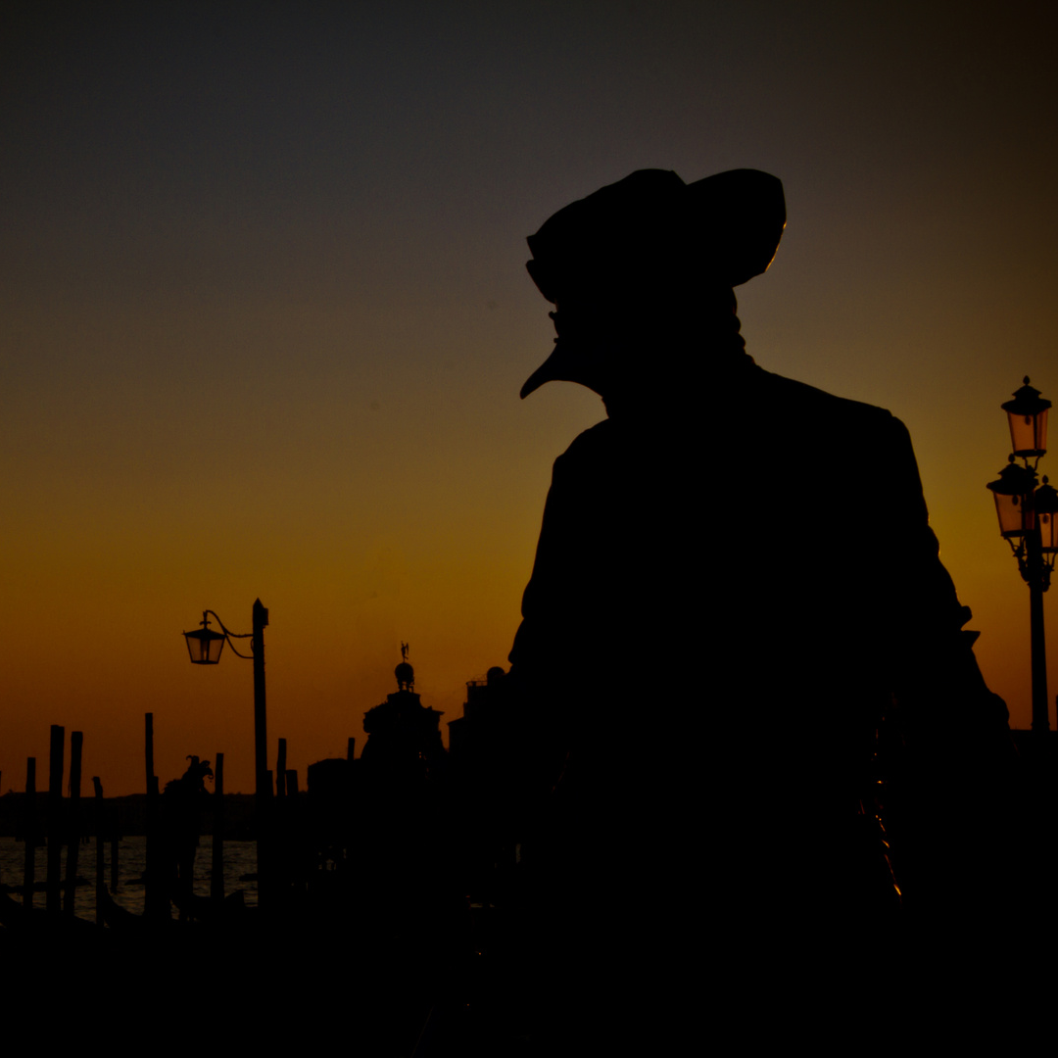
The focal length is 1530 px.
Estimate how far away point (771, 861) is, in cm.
218.1
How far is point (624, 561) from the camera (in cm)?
220.2
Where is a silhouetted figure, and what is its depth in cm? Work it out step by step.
Location: (731, 607)
Opposite edges: (642, 170), (800, 932)
Size in pixels = sqrt((800 - 642)^2 + (932 - 170)^2) = 778 px
Physical size: about 111.5 cm
Distance = focal length * physical size / size in pixels = 1530 * 111.5 / 778 = 219.3 cm
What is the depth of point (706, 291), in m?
2.240
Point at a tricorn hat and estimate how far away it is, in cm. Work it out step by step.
Location: (661, 230)
Opposite edges: (534, 253), (785, 212)
Size in pixels = sqrt((785 - 534)^2 + (253 - 212)^2) = 254 px
Physical size: about 37.2 cm
Distance = focal length * physical size / size in pixels = 1530 * 37.2 / 254 = 224.1 cm
